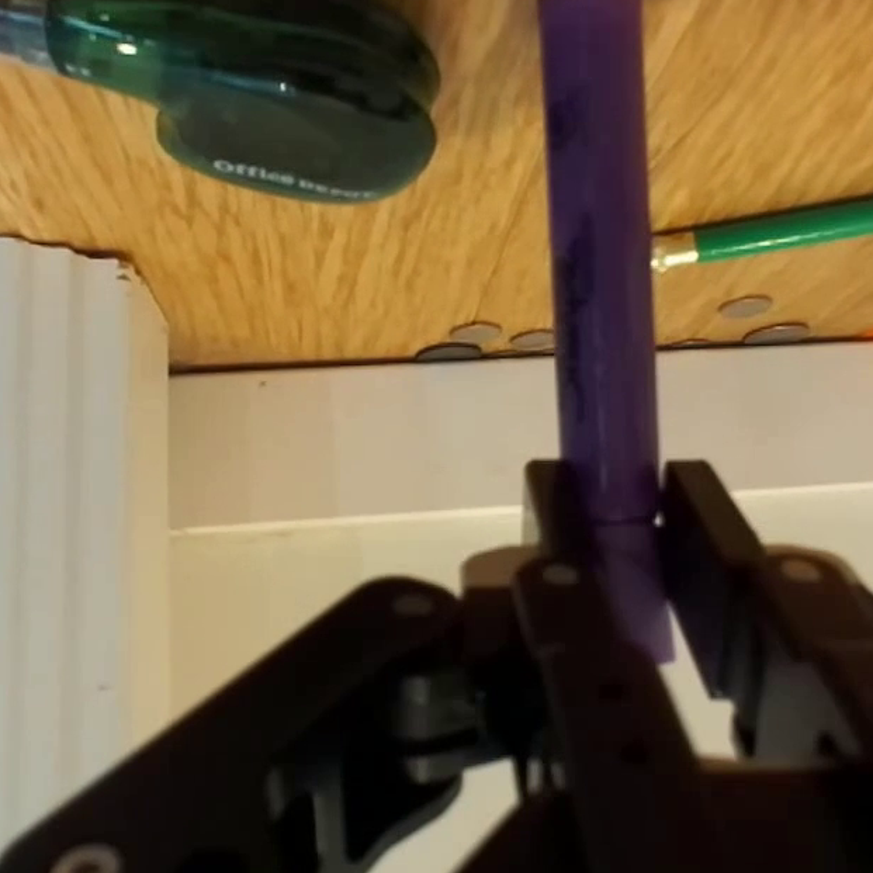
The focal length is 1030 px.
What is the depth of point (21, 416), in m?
0.251
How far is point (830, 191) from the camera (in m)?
0.263
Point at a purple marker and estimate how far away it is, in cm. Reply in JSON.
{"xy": [589, 11], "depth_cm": 17.3}
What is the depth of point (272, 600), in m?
0.352
